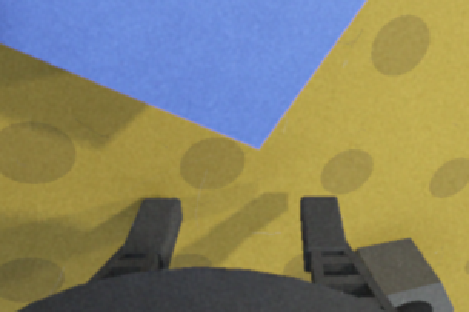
Is the nut located at 408,283 to the gripper's left or to its right? Answer: Right
What's the along-axis gap between the gripper tips and the nut located at 408,283? I need it in centimetres. Answer: About 0.7 cm
What is the current distance between the fingertips and the spot at 245,229? I need it in centimetres. Answer: About 2.0 cm
